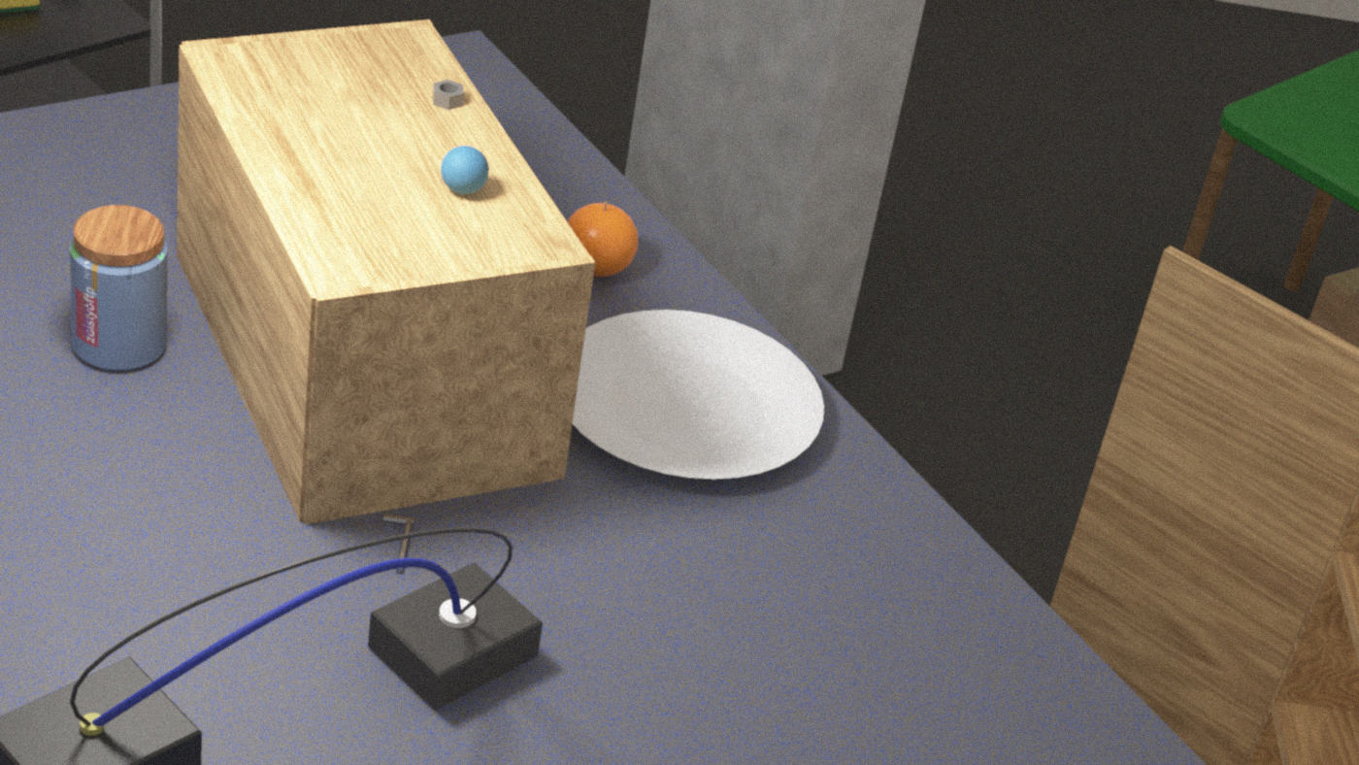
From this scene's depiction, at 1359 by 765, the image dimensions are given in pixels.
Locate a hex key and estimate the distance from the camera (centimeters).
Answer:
(407,529), 191.7 centimeters

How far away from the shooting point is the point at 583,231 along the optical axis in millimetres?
2213

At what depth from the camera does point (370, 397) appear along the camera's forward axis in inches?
73.14

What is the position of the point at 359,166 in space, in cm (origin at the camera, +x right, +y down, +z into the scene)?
(-26.5, -17.9, 193.4)

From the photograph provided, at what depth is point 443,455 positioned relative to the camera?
193.0 cm

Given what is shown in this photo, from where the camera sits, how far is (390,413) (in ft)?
6.16

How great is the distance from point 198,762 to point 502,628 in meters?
0.29

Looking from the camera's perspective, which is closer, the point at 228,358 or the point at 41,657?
the point at 41,657

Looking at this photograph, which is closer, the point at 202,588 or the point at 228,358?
the point at 202,588

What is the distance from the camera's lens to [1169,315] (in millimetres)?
2697

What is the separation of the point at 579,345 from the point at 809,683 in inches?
13.17

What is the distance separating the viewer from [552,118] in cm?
247.5

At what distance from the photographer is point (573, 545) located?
6.360 ft

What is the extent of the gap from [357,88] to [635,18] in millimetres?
2488

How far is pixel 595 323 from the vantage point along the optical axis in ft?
7.08

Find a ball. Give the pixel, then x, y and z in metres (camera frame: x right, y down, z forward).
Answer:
(464, 170), at (-0.175, -0.172, 1.895)

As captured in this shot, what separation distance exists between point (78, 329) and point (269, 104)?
0.846 ft

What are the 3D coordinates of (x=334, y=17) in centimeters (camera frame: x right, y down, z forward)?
(-63.8, -67.4, 431.3)

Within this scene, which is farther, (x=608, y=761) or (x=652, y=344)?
(x=652, y=344)
